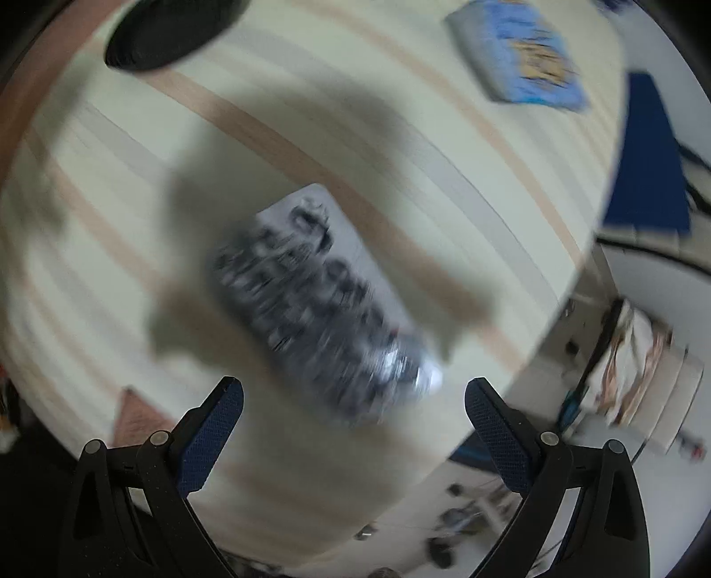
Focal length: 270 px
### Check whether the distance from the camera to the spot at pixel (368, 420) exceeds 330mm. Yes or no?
no

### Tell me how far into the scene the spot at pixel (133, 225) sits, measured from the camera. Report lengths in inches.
approx. 4.3in

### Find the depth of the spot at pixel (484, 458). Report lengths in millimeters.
approx. 1006mm

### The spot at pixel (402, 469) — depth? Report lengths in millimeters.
approx. 191mm

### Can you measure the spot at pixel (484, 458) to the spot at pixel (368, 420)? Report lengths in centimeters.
approx. 121.3cm

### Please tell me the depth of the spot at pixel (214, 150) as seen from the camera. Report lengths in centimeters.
approx. 11.0cm

